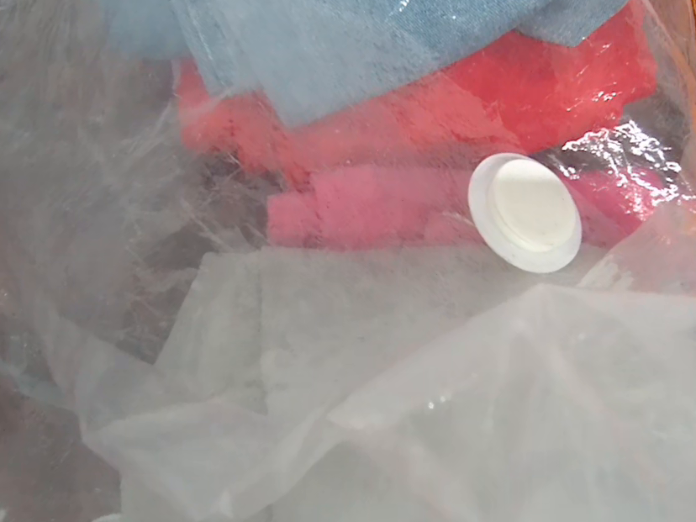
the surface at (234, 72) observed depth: 0.268 metres.
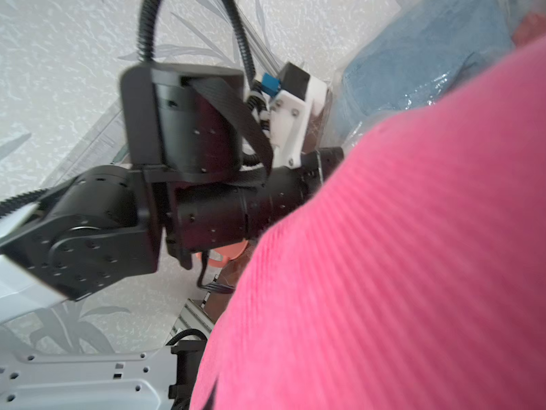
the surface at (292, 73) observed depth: 0.209 metres.
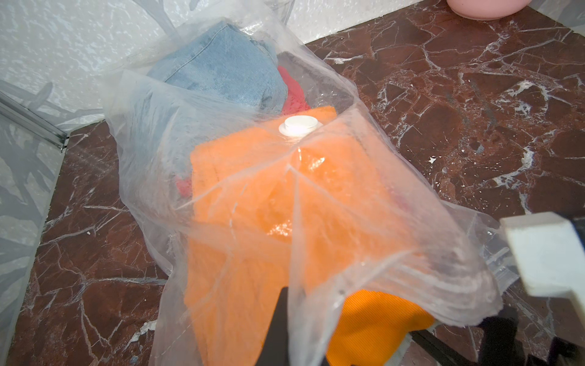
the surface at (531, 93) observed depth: 0.361 metres.
